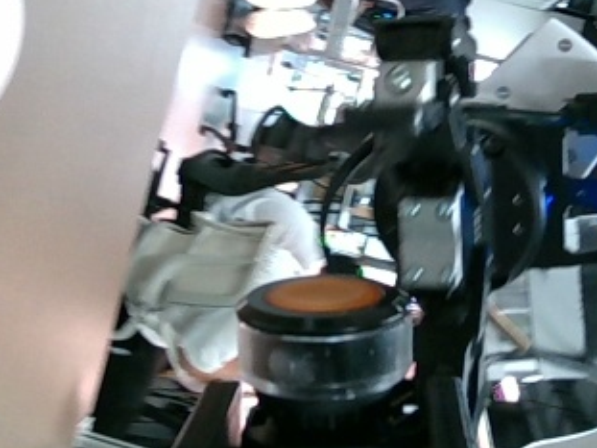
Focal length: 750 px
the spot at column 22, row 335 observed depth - 114.2 cm
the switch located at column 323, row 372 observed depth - 15.1 cm
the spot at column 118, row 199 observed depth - 135.3 cm
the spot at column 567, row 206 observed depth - 27.1 cm
